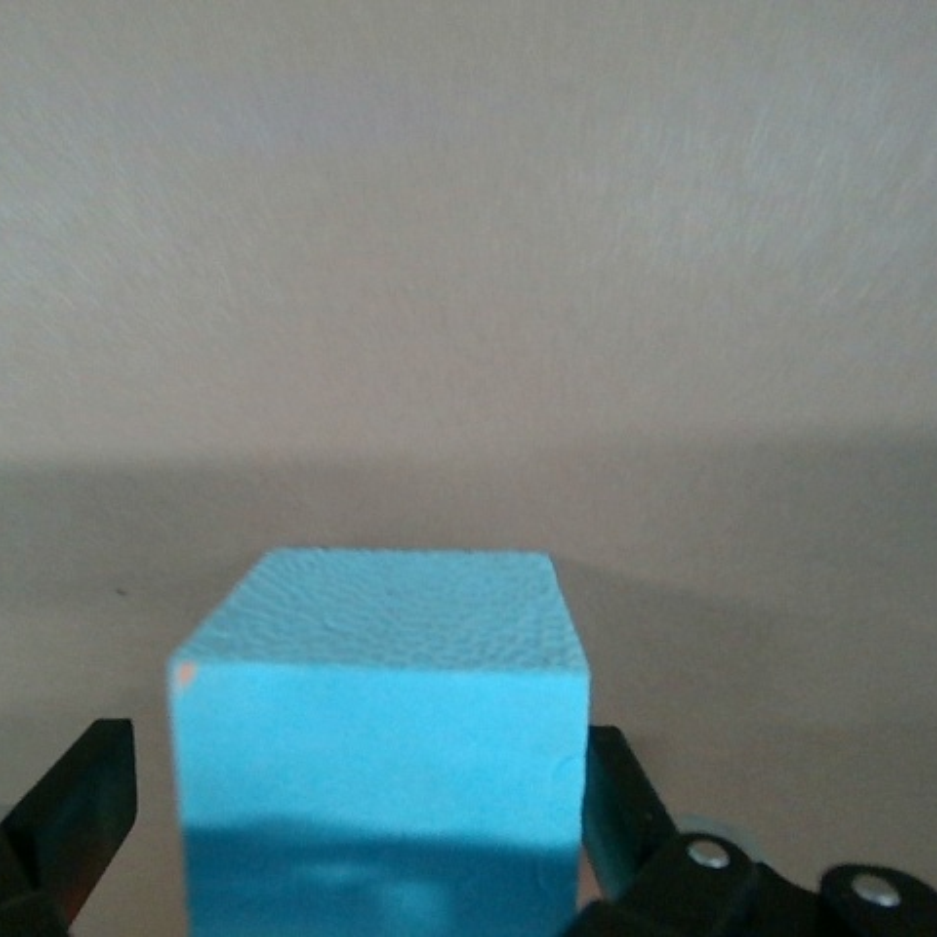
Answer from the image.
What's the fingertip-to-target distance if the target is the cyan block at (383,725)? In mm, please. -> about 66 mm
